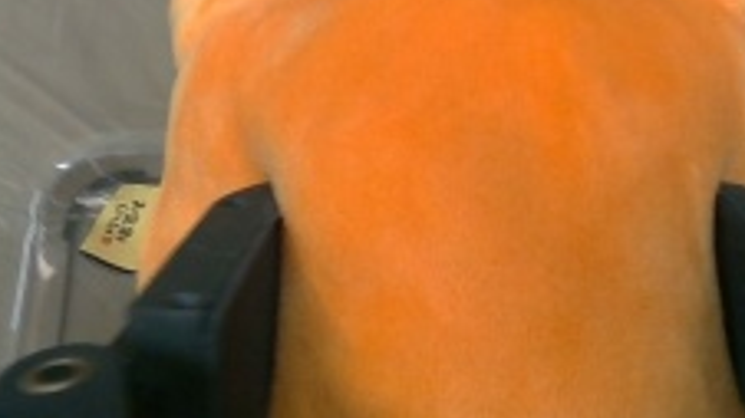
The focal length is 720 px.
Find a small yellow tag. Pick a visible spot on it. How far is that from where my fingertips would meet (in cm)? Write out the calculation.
Where the fingertips would meet: pixel (490, 239), depth ≈ 11.2 cm
Small yellow tag: pixel (113, 241), depth ≈ 23.3 cm
Ahead = object depth - fingertip depth = 23.3 - 11.2 = 12.1 cm
Right of the fingertips ≈ -11.3 cm
Down from the fingertips ≈ 1.0 cm
Total distance = sqrt(ahead^2 + right^2 + down^2) = sqrt(12.1^2 + (-11.3)^2 + 1.0^2) = 16.6 cm
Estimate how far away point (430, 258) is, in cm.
8.3
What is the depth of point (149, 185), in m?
0.24
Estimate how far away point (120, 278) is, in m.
0.23
